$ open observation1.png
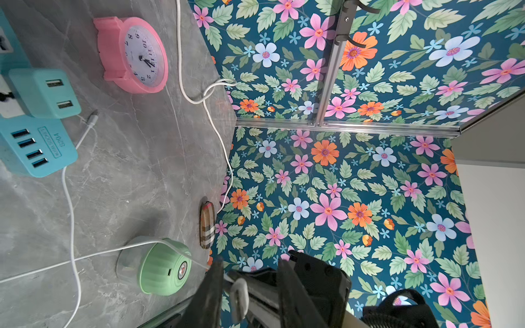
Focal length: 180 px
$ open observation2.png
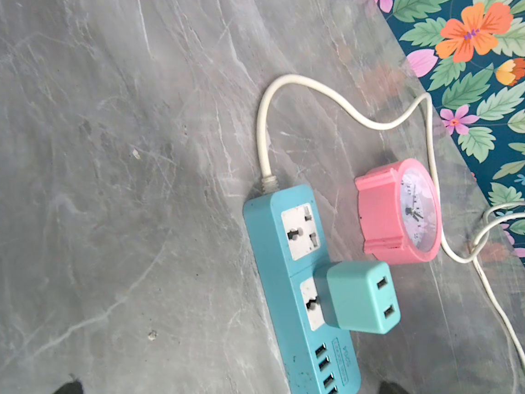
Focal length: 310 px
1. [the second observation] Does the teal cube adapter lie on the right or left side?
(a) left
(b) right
(b) right
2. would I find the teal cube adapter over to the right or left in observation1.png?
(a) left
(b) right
(a) left
